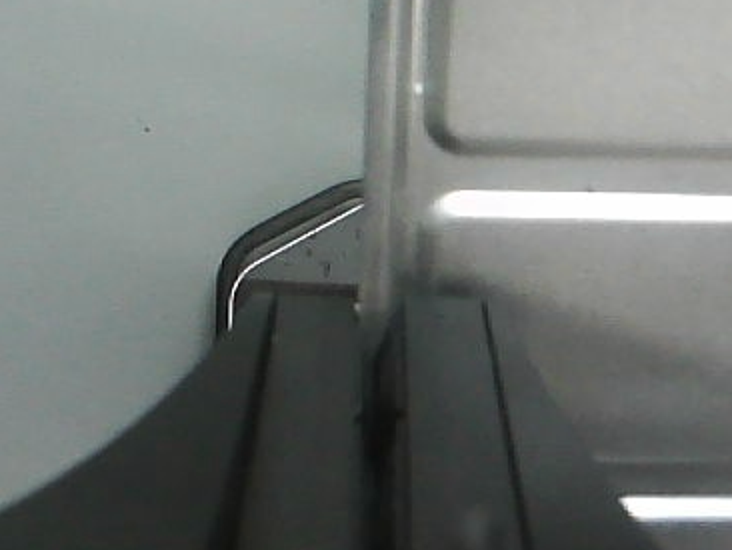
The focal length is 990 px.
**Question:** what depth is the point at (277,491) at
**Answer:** 8.8 centimeters.

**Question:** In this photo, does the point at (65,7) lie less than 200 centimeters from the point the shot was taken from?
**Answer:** Yes.

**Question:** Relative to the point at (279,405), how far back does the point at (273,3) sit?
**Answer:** 83.9 centimeters.

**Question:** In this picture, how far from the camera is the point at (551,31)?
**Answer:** 11.9 centimeters.

